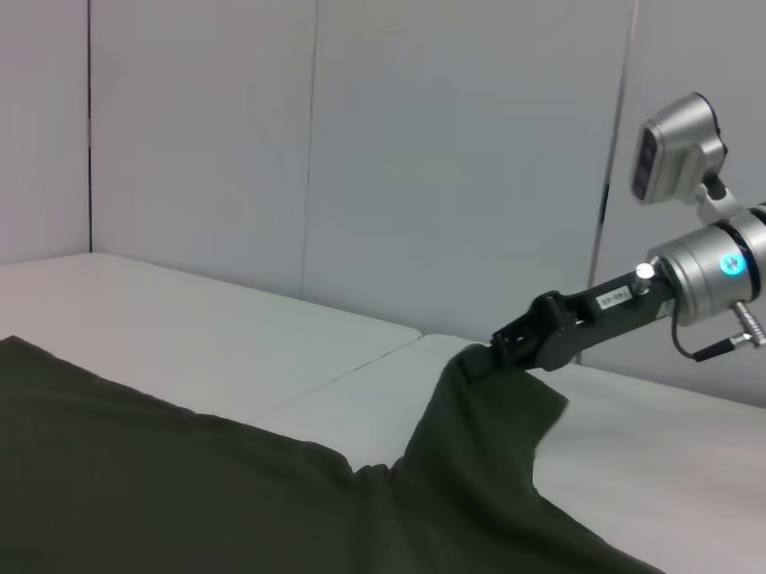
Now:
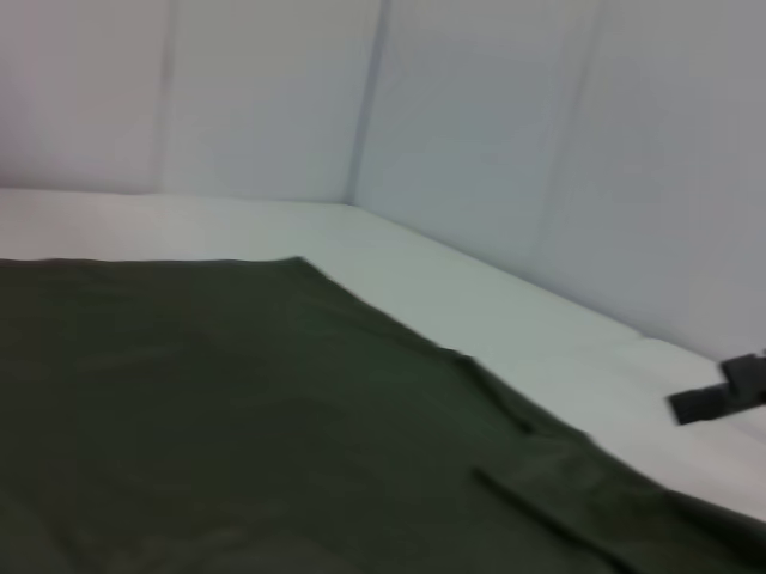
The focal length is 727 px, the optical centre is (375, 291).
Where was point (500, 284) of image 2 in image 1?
[273, 309]
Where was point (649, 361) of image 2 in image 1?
[433, 361]
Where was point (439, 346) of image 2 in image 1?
[193, 412]
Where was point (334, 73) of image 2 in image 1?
[34, 108]
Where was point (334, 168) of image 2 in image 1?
[62, 214]
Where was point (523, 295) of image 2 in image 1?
[298, 317]
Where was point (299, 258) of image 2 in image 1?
[15, 339]
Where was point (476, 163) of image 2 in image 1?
[222, 183]
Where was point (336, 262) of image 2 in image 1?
[70, 330]
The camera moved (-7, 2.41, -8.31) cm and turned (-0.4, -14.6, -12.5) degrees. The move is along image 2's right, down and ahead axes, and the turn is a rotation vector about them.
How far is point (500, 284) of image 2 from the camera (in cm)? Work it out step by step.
Match in image 1: (273, 309)
Lens distortion: small
With the camera's turn undone = (273, 309) rotated by (0.4, 14.6, 12.5) degrees = (457, 302)
Shift in x = 457 - 500 = -43 px
Pixels from centre = 457 - 375 = 82 px
Depth = (focal length × move right - pixels from centre × move ahead) / shift = (727 × (-7) - 82 × (-8.31)) / (-43) = (-5089 - (-681.42)) / (-43) = -4407.58 / (-43) = 102.5 cm
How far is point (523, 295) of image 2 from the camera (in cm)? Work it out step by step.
Match in image 1: (298, 317)
Lens distortion: small
With the camera's turn undone = (298, 317) rotated by (0.4, 14.6, 12.5) degrees = (480, 315)
Shift in x = 480 - 523 = -43 px
Pixels from centre = 480 - 375 = 105 px
Depth = (focal length × move right - pixels from centre × move ahead) / shift = (727 × (-7) - 105 × (-8.31)) / (-43) = (-5089 - (-872.55)) / (-43) = -4216.45 / (-43) = 98.1 cm
